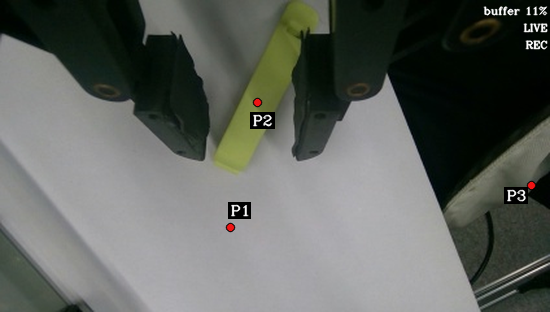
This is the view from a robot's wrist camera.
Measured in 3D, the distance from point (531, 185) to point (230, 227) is 280 mm.
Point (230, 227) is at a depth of 121 mm.
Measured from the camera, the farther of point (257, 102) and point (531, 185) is point (531, 185).
